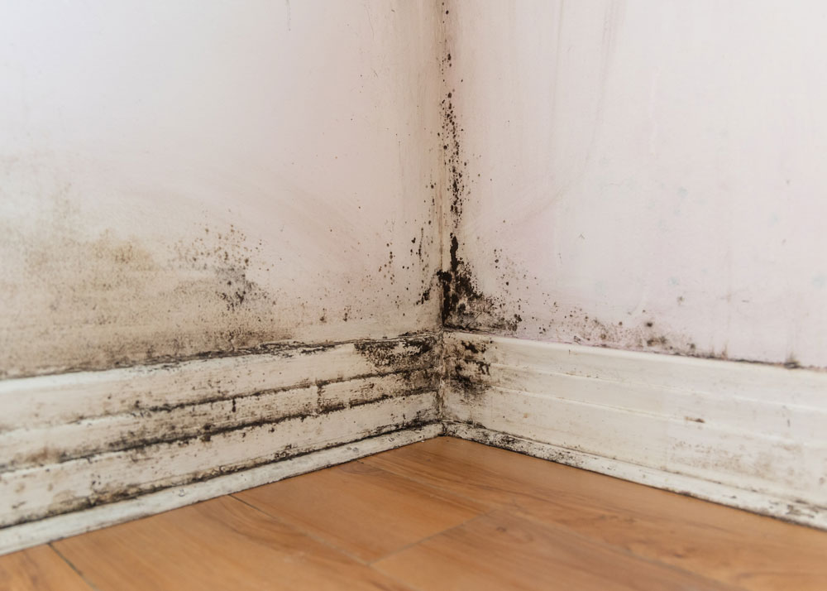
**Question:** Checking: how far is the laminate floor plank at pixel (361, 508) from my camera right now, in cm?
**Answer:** 64.9

